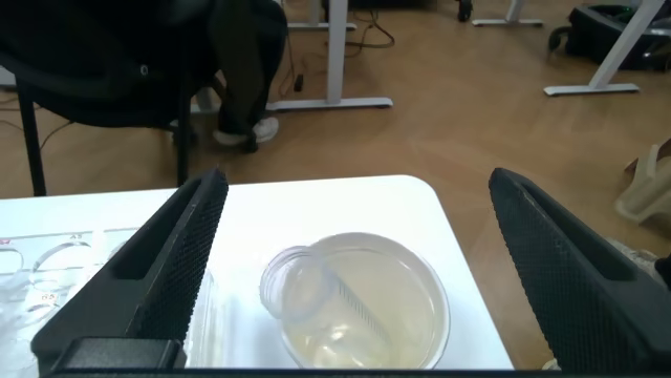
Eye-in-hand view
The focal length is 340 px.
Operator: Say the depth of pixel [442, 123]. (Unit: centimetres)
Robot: About 161.5 cm
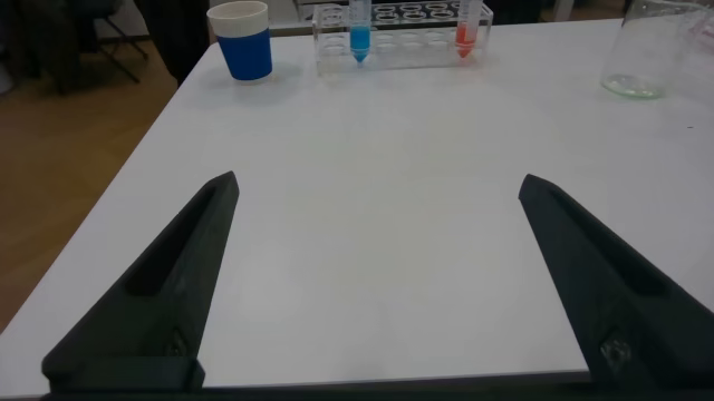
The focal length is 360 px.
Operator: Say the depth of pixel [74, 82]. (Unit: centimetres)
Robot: About 211.0 cm
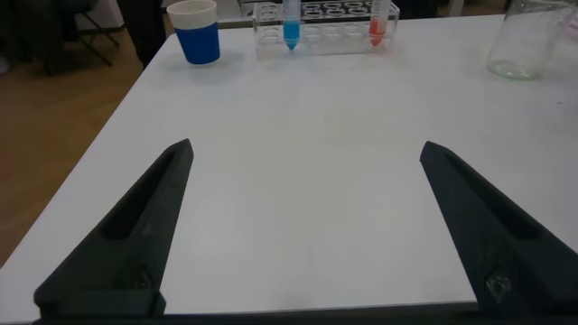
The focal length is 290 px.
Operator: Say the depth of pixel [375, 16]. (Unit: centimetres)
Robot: About 48.4 cm
